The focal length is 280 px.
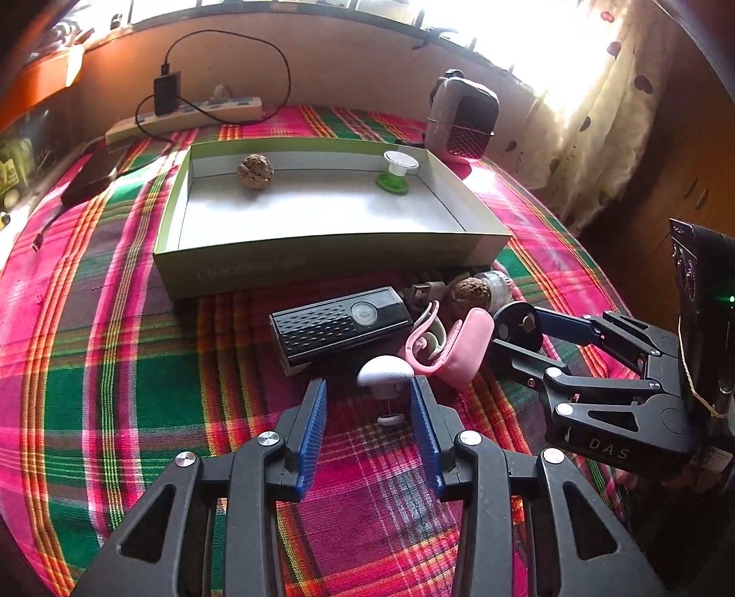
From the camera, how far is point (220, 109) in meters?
0.286

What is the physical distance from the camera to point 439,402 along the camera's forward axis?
13.9 cm

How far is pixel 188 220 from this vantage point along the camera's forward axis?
169mm

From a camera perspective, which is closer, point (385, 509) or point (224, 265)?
point (385, 509)

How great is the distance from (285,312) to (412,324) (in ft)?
0.203

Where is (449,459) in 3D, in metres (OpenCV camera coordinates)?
(0.024, 0.042, 0.071)

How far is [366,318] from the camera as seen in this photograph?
13.3 centimetres

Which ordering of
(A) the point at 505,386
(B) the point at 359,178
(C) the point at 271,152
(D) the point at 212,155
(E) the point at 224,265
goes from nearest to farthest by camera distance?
(E) the point at 224,265 < (A) the point at 505,386 < (D) the point at 212,155 < (C) the point at 271,152 < (B) the point at 359,178

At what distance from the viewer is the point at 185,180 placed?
0.171m

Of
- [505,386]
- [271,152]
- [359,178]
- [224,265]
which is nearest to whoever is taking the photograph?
[224,265]

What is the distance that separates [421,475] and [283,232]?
0.171 metres

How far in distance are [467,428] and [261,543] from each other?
120 mm

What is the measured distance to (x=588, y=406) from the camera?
0.089 metres

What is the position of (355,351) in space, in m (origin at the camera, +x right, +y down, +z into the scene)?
(-0.006, 0.018, 0.127)

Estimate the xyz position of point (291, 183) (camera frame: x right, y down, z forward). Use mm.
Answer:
(-66, -112, 223)

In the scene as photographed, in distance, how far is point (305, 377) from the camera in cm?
13.0

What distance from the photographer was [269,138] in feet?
0.668

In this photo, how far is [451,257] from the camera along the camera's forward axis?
0.195 metres

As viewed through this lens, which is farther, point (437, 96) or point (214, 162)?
point (437, 96)

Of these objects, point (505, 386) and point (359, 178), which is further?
point (359, 178)

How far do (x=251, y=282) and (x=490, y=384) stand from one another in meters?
0.149

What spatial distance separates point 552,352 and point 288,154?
28.1 cm

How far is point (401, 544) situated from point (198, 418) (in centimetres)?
10.6
